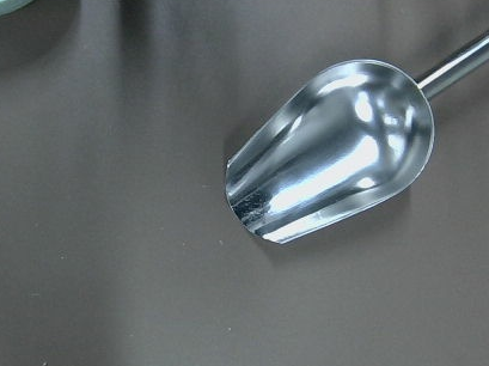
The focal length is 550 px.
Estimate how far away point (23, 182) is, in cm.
39.8
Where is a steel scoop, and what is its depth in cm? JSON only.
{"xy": [349, 142], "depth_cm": 37.9}
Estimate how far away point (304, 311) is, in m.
0.398
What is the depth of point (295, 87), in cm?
41.0
